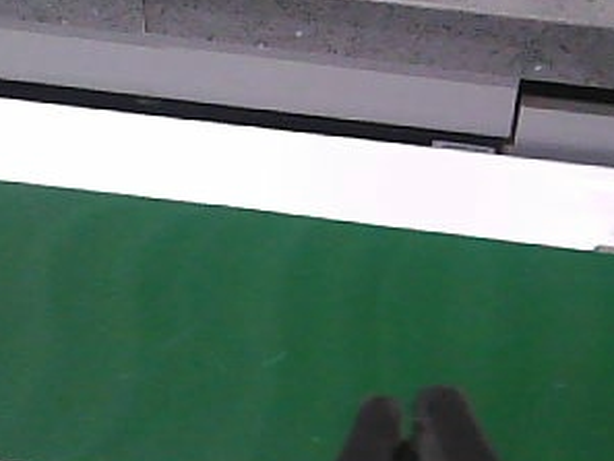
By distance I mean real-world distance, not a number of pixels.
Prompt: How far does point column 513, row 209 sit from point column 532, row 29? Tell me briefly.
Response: approx 4.0 inches

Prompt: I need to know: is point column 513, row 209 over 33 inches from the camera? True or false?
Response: false

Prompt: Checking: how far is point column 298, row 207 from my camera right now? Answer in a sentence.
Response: The depth is 22.2 inches.

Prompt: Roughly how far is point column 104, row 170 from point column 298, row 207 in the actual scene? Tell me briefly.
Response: Approximately 4.5 inches.

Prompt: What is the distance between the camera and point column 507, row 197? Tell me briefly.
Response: Around 22.8 inches.

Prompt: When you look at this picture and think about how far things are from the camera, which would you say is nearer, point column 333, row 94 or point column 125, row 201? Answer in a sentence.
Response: Point column 125, row 201 is closer to the camera.

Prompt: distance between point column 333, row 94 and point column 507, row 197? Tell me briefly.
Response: Close to 4.8 inches.

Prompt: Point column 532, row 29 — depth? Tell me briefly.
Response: Roughly 21.7 inches from the viewpoint.

